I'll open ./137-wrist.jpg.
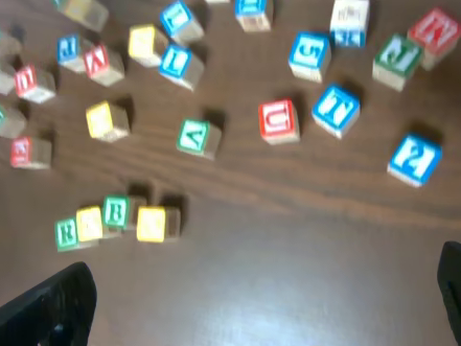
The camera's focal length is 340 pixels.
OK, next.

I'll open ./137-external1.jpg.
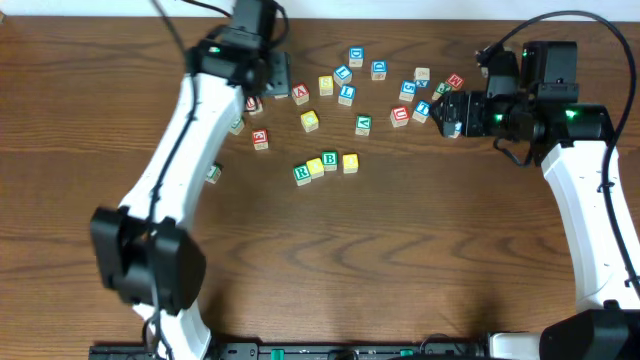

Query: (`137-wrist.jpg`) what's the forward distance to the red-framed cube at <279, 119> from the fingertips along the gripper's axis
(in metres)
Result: 0.215
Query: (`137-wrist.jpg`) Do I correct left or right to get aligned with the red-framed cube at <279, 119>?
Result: right
